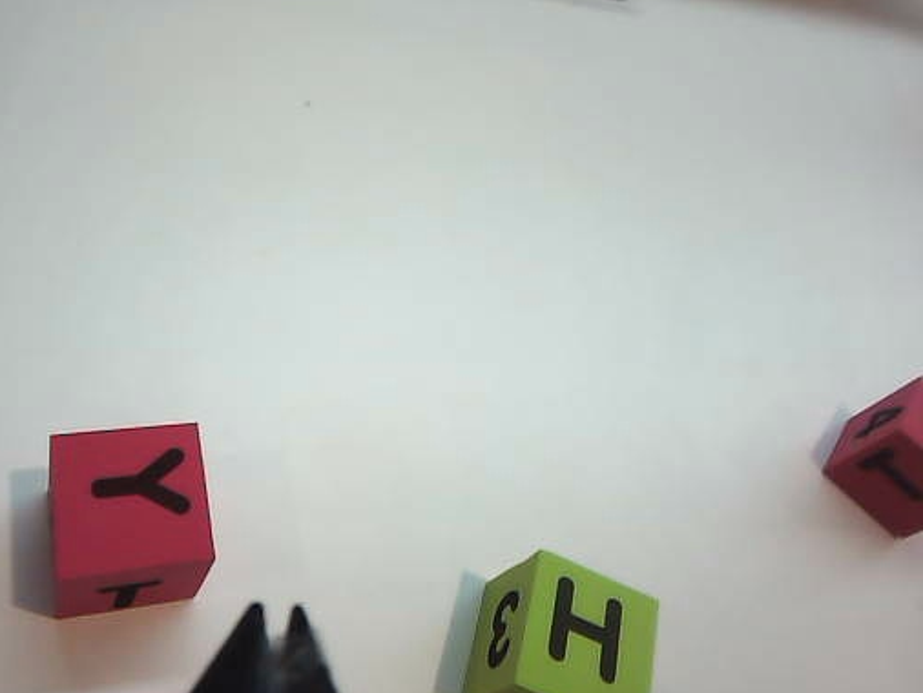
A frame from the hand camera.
Imagine showing someone this image flipped left-to-right; which object would they see farther right, the green block at pixel x=564, y=642 or the red block at pixel x=130, y=504?
Answer: The red block
Suppose the red block at pixel x=130, y=504 and the green block at pixel x=564, y=642 switched positions. On which side of the red block at pixel x=130, y=504 would the green block at pixel x=564, y=642 then be, left or right?
Answer: Left
